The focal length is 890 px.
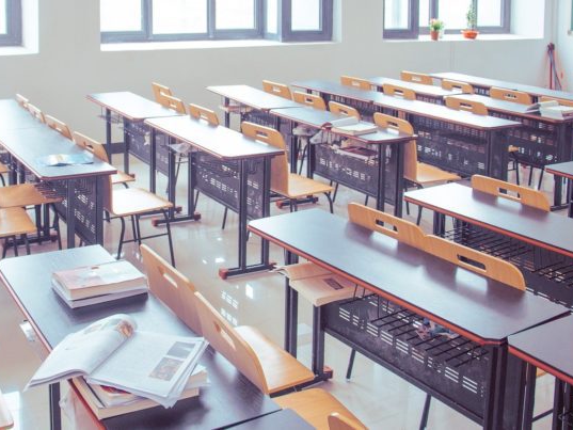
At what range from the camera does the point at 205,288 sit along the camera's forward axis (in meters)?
5.01

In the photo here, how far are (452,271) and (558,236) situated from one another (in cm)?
65

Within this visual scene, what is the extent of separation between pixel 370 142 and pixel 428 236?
2.23 meters

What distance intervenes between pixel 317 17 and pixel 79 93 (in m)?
2.86

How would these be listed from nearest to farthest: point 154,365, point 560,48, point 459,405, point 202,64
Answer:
1. point 154,365
2. point 459,405
3. point 202,64
4. point 560,48

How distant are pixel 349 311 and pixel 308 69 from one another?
622 cm

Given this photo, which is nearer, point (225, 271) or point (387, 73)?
point (225, 271)

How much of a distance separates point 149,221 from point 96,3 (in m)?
2.73

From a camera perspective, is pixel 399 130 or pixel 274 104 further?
pixel 274 104

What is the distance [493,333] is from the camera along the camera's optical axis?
248 centimetres

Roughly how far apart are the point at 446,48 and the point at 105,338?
863 centimetres

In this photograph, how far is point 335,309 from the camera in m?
3.49

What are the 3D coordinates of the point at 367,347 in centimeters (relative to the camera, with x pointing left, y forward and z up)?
(-31, 335, -50)

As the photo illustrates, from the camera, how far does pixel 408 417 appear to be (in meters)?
3.52

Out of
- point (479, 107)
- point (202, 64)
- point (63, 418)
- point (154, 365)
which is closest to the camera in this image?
point (154, 365)

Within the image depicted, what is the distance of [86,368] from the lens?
6.92 ft

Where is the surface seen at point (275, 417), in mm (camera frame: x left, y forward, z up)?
(25, 2076, -475)

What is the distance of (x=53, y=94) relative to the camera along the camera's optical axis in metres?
7.99

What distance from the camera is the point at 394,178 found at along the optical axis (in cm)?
560

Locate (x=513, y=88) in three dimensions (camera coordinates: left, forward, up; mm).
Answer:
(-2097, 8158, 1172)

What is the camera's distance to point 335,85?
25.7 feet

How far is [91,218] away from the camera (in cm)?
485

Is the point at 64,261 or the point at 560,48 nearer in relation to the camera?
the point at 64,261
